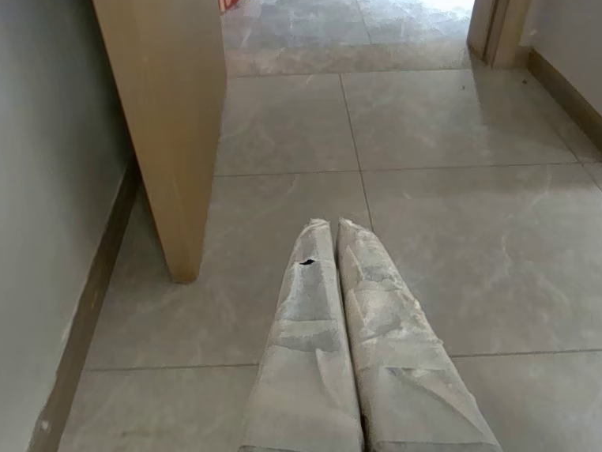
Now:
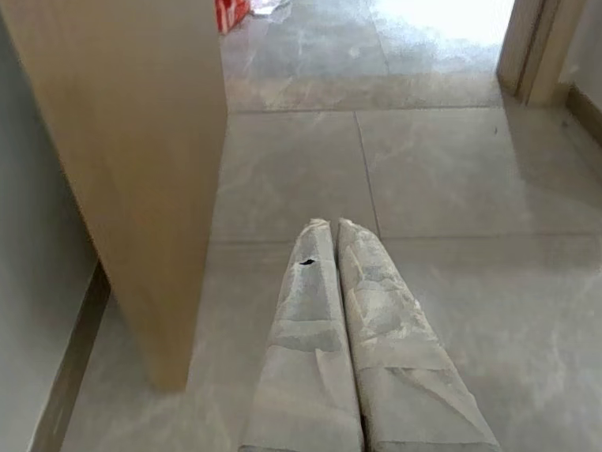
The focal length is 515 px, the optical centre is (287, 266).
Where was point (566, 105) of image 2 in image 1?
[526, 66]
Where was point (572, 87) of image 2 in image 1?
[531, 50]
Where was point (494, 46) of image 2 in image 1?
[465, 19]
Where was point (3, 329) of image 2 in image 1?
[56, 210]
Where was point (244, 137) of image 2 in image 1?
[242, 96]
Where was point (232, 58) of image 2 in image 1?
[230, 33]
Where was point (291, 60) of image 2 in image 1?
[283, 34]
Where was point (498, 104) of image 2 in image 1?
[467, 66]
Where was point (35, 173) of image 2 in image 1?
[75, 97]
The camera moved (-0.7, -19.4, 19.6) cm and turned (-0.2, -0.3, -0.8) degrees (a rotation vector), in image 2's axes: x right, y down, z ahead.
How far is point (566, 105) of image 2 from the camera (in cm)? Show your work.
Same point in image 1: (526, 66)
Lens distortion: small
Without the rotation = (526, 66) rotated by (0.2, 0.3, 0.8) degrees = (532, 67)
Parallax in y = 67 - 105 = -38 px
Pixels from centre = 67 - 266 = -199 px
Depth = (focal length · move down - pixels from centre · move ahead) / parallax = (515 · (-19.4) - (-199) · 19.6) / (-38) = (-9991 - (-3900.4)) / (-38) = -6090.6 / (-38) = 160.3 cm
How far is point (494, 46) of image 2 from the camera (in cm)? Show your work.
Same point in image 1: (465, 19)
Lens distortion: small
Without the rotation = (465, 19) rotated by (0.2, 0.3, 0.8) degrees = (472, 19)
Parallax in y = 19 - 46 = -27 px
Pixels from centre = 19 - 266 = -247 px
Depth = (focal length · move down - pixels from centre · move ahead) / parallax = (515 · (-19.4) - (-247) · 19.6) / (-27) = (-9991 - (-4841.2)) / (-27) = -5149.8 / (-27) = 190.7 cm
